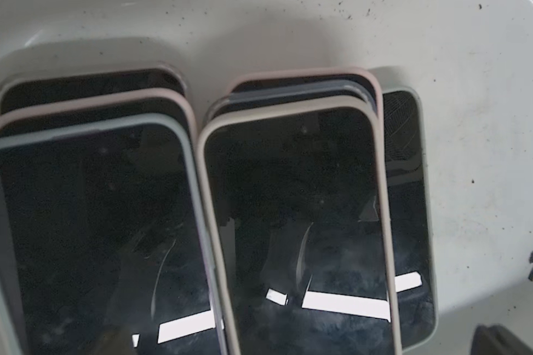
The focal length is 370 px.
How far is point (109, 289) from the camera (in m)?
0.139
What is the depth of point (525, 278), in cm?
26.2
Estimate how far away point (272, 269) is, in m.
0.153
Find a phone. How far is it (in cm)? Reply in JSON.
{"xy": [291, 161], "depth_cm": 14.9}
